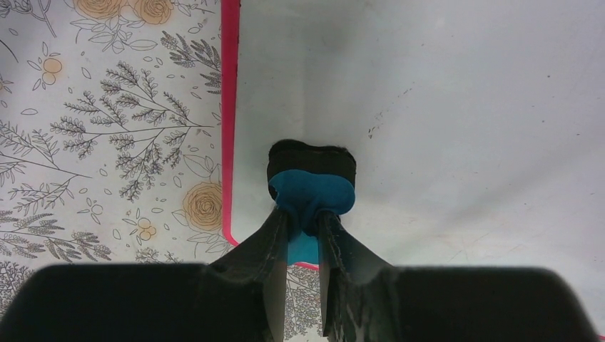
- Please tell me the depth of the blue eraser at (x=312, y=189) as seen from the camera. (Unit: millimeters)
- 129 millimeters.
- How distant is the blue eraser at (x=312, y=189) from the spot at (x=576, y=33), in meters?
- 0.102 meters.
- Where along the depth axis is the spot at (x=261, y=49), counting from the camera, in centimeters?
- 11.2 centimeters.
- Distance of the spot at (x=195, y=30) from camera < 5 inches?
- No.
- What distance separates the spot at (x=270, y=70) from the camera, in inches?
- 4.6 inches.
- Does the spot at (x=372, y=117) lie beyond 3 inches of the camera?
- Yes.
